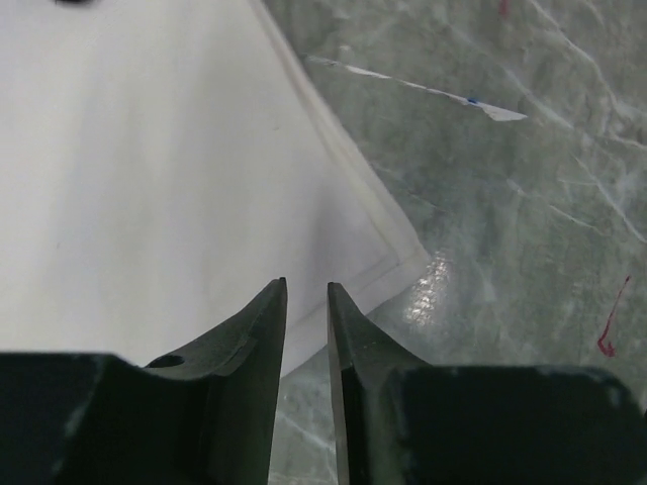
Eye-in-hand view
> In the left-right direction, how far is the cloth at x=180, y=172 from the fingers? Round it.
6 centimeters to the left.
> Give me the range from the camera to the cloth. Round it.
19 centimeters.
